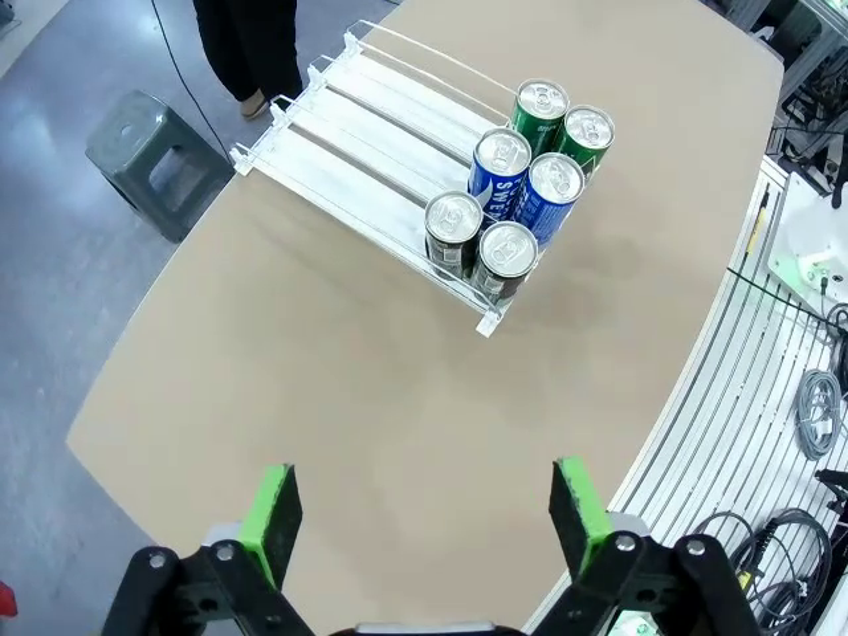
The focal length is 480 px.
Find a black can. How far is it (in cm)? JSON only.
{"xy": [455, 212], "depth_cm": 41.6}
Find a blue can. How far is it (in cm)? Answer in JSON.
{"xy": [501, 153], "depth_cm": 41.1}
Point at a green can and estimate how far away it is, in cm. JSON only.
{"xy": [539, 109], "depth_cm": 42.0}
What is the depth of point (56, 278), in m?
1.46
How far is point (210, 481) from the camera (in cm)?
48.8
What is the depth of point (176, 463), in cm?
49.1
